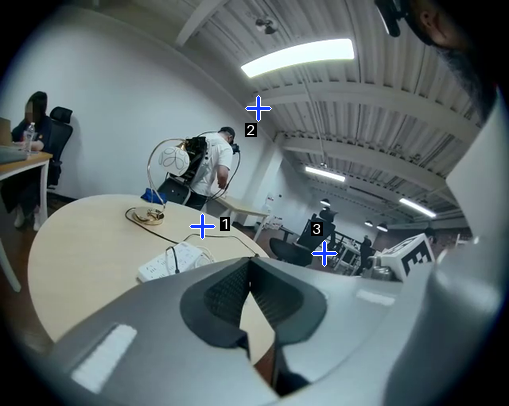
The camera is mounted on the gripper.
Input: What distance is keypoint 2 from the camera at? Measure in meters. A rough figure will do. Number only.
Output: 2.2
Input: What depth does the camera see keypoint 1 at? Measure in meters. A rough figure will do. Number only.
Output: 0.6
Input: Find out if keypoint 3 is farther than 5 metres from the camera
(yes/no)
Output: no
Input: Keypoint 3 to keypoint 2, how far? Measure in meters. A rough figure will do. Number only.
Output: 4.6
